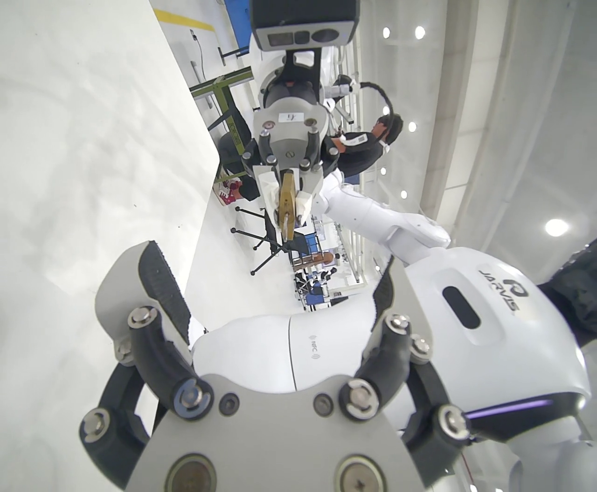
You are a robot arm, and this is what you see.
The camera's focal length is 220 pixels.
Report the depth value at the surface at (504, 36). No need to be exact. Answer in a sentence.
That's 2.2 meters.
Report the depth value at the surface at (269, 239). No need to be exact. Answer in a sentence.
That's 2.7 meters.
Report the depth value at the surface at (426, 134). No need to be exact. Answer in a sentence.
That's 3.7 meters.
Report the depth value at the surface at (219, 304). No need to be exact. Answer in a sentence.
That's 1.8 meters.
